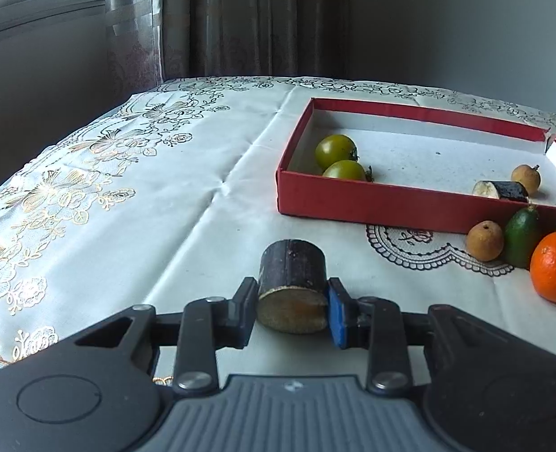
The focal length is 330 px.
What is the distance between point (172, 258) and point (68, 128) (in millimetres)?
676

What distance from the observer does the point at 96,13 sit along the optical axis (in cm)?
58.9

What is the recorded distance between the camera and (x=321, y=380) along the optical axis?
0.206 ft

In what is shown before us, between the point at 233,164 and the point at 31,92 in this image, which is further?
the point at 31,92

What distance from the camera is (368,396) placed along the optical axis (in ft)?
0.19

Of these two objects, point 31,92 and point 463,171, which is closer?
point 463,171

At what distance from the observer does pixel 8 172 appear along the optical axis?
57.0cm

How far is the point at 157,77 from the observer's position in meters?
0.64

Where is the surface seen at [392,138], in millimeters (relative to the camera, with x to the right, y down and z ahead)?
(122, -93, 335)

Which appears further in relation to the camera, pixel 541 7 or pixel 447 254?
pixel 541 7

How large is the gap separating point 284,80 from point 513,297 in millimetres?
530

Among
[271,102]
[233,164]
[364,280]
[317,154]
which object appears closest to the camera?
[364,280]

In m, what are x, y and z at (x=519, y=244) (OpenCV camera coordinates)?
(0.151, 0.014, 0.170)

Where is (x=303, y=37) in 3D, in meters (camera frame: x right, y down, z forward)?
(0.085, -0.657, 1.038)

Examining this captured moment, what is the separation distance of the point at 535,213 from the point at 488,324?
5.56 inches

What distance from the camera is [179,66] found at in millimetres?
653

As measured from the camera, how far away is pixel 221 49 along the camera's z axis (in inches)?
27.17

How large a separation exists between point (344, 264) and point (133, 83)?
0.68 m

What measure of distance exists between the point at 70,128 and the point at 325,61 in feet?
3.05

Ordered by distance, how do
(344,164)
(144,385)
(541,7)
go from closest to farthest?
(144,385) → (344,164) → (541,7)

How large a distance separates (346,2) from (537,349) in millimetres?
1351

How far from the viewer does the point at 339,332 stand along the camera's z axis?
0.10 meters

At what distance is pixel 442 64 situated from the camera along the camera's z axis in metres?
0.98
